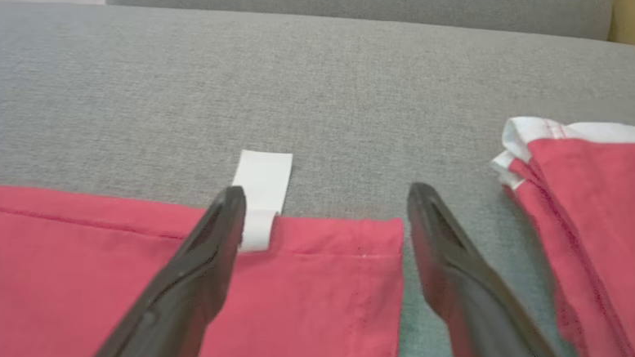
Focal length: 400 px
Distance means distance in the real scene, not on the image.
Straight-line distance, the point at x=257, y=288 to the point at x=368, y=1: 323 millimetres.
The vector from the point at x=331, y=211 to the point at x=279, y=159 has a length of 37 millimetres.
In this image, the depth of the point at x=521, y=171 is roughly 156 millimetres.
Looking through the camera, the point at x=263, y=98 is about 220 millimetres away.
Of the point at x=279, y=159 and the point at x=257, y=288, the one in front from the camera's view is the point at x=257, y=288.
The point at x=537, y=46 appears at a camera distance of 273 millimetres.
